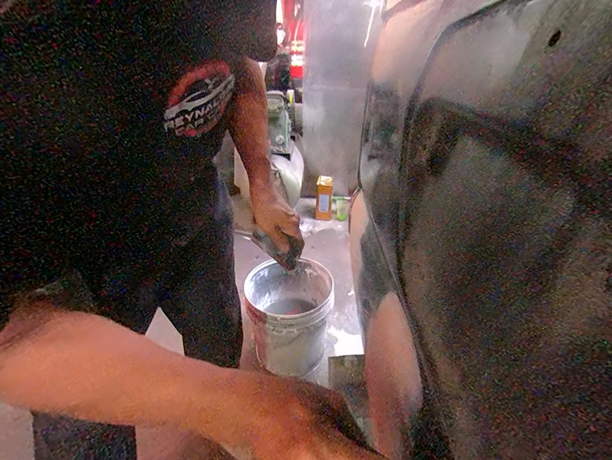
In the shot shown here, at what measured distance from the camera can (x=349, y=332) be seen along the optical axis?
1.24 m

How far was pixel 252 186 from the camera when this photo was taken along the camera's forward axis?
0.53 m

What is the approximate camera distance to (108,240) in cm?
38.7

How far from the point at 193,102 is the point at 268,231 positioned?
0.31m

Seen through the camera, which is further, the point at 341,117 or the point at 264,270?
the point at 341,117

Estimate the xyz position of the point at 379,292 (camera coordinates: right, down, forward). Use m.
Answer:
(0.092, 0.078, 0.381)

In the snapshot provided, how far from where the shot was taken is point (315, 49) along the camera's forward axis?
77.18 inches

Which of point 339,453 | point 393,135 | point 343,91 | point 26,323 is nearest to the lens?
point 339,453

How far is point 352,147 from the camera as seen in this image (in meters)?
2.02

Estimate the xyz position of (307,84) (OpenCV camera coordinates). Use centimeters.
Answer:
(1.0, -97.0, 202.6)

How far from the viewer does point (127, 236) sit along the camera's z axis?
0.40m

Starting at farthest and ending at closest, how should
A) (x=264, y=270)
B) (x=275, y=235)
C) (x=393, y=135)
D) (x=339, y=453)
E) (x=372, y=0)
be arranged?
1. (x=372, y=0)
2. (x=264, y=270)
3. (x=275, y=235)
4. (x=393, y=135)
5. (x=339, y=453)

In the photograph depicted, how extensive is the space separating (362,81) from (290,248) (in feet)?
5.58

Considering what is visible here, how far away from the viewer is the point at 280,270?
1127 millimetres

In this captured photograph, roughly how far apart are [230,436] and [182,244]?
1.551 ft

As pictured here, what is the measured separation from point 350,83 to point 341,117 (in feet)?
0.67

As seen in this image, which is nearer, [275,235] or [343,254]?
[275,235]

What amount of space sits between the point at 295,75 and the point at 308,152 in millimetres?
688

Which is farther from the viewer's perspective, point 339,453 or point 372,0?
point 372,0

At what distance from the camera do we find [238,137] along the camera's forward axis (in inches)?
19.73

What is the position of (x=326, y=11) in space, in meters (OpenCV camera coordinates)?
(0.125, -1.335, 1.860)

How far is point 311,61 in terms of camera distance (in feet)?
6.51

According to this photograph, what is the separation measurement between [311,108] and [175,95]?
1937mm
